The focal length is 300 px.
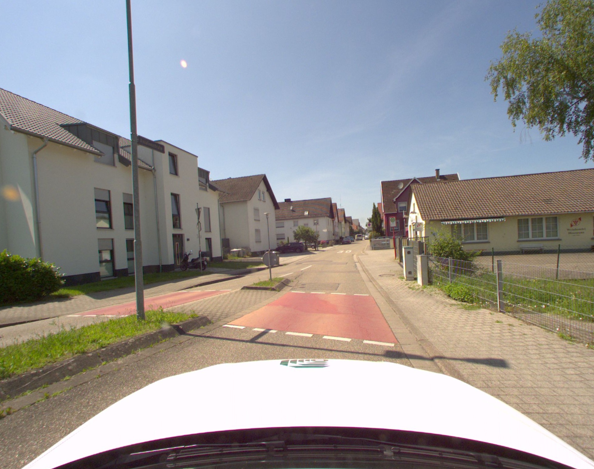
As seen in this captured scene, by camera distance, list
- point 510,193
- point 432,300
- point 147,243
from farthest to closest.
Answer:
point 510,193 → point 147,243 → point 432,300

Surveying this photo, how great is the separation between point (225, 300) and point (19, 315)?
5.64 meters

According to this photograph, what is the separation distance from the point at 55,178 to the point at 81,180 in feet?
4.27

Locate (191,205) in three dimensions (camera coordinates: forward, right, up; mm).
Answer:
(22475, -7952, 2157)

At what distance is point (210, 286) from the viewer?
13.5 meters

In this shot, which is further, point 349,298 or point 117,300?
point 117,300

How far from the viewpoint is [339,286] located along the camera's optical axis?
36.5 ft

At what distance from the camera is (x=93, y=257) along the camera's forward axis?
1604cm

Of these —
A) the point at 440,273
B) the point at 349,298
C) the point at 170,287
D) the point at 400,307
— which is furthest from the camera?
the point at 170,287

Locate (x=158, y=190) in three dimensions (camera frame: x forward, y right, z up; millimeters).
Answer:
(19760, -9121, 2816)

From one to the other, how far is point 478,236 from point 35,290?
1035 inches

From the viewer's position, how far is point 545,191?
23509 millimetres

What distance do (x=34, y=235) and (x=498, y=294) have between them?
1763 cm

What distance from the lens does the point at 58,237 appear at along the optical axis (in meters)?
14.4

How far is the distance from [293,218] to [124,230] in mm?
52109

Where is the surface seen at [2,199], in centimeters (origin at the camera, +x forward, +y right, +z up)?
(1564, -1533, 177)

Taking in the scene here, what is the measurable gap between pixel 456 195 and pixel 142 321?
86.6ft

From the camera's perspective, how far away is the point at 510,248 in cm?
2208

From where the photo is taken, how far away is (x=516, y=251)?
2196cm

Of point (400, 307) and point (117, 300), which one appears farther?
point (117, 300)

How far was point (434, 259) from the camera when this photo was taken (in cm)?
989

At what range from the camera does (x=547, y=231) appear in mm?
21630

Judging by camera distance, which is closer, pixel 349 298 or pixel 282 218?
pixel 349 298
